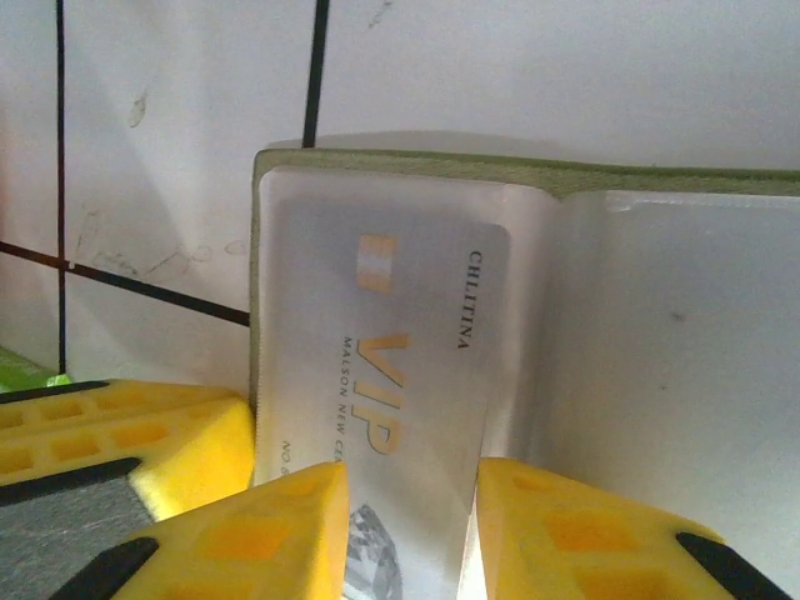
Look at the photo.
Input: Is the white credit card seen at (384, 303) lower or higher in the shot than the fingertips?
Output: higher
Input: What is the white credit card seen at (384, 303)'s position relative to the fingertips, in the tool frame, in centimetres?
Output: left by 0.5, up by 2.9, forward by 2.0
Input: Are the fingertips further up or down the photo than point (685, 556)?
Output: up
